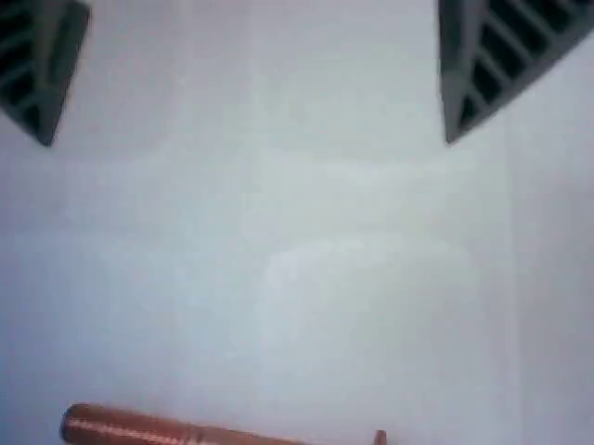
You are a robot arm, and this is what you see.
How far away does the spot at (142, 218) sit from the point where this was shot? Its depth is about 8.7 in.
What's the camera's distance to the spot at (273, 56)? 8.3 in from the camera.
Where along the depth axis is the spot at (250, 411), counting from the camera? About 8.4 in from the camera.
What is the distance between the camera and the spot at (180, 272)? I'd estimate 8.6 in.
